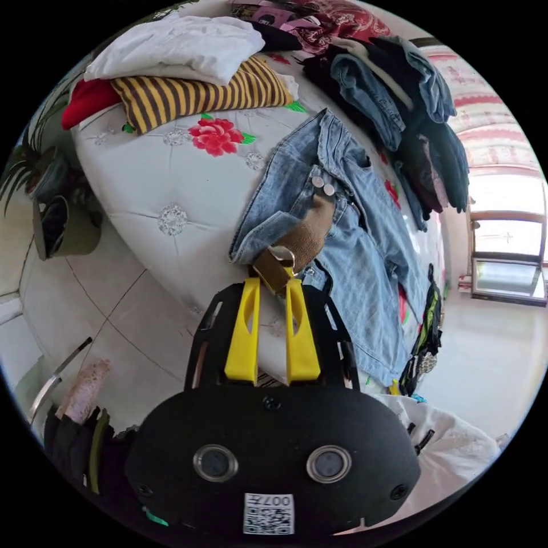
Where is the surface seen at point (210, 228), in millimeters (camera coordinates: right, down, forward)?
(-88, -67, 199)

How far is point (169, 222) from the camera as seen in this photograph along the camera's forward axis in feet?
0.57

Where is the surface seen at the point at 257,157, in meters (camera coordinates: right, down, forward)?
(-0.032, -0.207, 0.229)

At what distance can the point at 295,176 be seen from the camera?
0.826ft

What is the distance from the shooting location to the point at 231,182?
21.0 cm

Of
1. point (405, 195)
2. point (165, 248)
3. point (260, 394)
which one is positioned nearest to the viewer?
point (260, 394)

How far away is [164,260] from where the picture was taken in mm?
180

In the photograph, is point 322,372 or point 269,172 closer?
point 322,372

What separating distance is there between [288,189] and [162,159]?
0.680 feet

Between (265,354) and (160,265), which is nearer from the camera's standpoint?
(160,265)

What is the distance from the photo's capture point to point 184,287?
0.650 ft

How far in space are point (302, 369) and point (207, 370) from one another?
0.139 feet

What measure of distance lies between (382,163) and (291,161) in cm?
51.8

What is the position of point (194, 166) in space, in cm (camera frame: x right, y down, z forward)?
(-11.7, -16.1, 18.1)

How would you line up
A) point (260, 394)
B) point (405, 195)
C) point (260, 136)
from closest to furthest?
point (260, 394)
point (260, 136)
point (405, 195)

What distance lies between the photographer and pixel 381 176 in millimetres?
447

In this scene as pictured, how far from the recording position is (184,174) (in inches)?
6.88

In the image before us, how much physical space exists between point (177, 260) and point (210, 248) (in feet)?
0.15

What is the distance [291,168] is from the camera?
251 millimetres

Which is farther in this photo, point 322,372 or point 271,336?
point 271,336

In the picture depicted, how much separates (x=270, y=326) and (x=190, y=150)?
0.30 m

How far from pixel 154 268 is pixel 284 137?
333 mm

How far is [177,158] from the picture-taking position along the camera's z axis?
0.547ft
